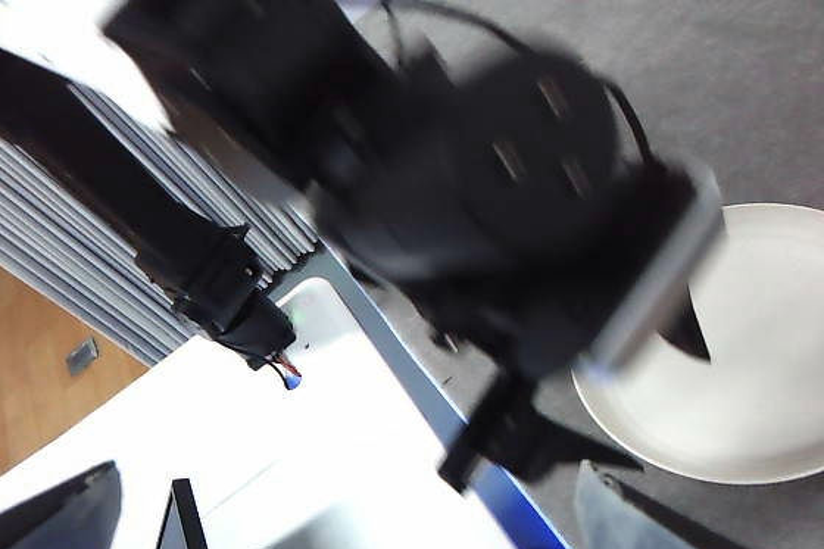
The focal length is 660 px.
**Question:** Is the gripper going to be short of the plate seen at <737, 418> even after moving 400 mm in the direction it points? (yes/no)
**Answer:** no

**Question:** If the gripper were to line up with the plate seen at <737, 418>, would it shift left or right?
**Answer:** right

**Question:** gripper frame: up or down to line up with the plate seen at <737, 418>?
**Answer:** down

